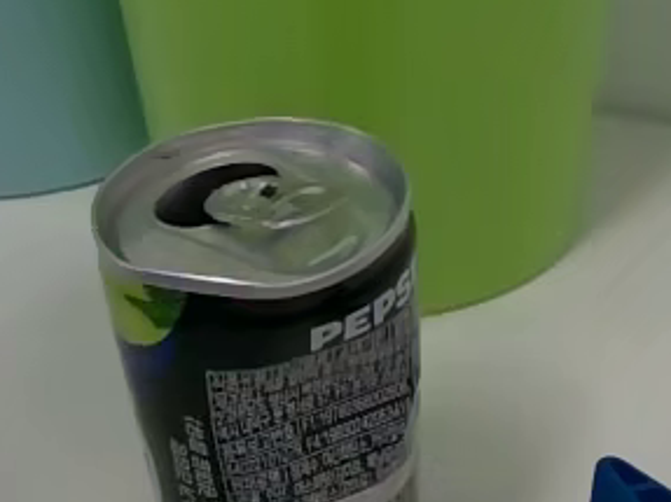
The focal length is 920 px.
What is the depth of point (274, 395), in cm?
14.0
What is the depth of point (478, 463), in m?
0.230
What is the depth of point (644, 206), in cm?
31.7
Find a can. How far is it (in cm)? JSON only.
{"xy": [265, 318], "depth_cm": 13.2}
